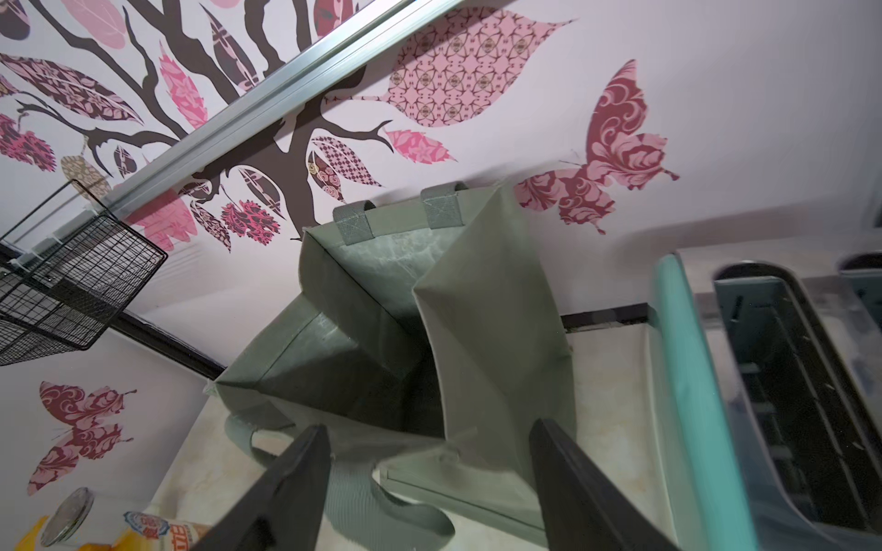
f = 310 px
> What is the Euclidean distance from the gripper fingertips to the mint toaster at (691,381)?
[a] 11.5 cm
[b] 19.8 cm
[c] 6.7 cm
b
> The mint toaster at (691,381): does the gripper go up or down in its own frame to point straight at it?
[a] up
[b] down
b
